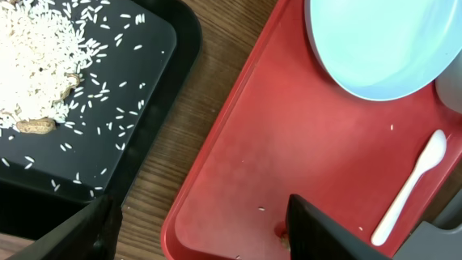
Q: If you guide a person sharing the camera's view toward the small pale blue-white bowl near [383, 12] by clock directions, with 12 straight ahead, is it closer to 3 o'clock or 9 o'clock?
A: 3 o'clock
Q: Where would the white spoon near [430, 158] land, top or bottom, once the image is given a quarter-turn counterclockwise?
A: top
